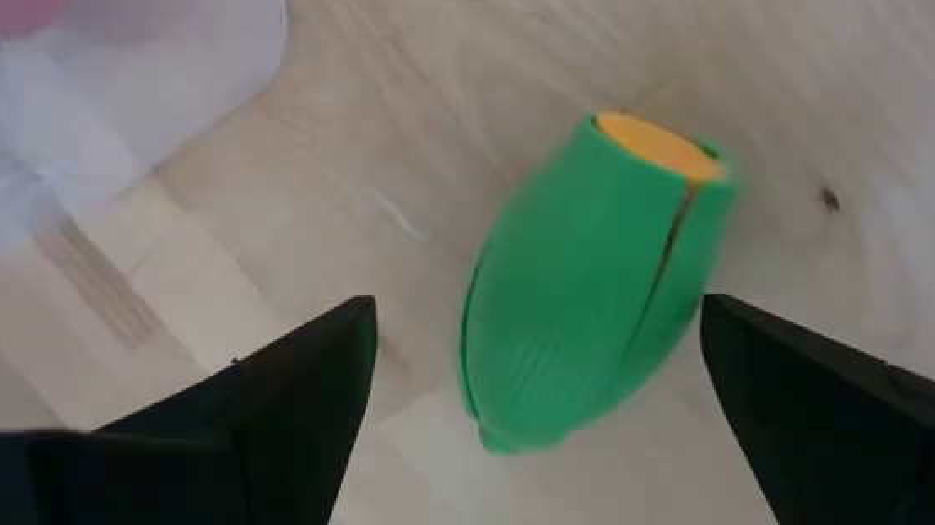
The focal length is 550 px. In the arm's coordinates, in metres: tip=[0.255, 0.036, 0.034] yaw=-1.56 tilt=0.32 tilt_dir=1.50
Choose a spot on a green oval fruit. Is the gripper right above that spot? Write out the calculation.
Green oval fruit: at (593, 282)
Where the gripper would land: (541, 310)
Offset right in the picture ≈ 0.010 m
Offset up in the picture ≈ 0.008 m
Picture right, in the arm's axes = (cos(yaw), sin(yaw)) = (cos(-1.56), sin(-1.56)) = (0.011, -1.000)
Picture up, in the arm's axes = (-sin(yaw), cos(yaw)) = (1.000, 0.011)
Move = offset right × picture right + offset up × picture up = 0.010 × (0.011, -1.000) + 0.008 × (1.000, 0.011) = (0.008, -0.010) m
Goal = tip + move = (0.255, 0.036) + (0.008, -0.010) = (0.263, 0.026) m
Distance to move = √(0.008² + (-0.010)²) = 0.013 m
Lined up (within 0.02 m)? 0.013 < 0.02, so yes
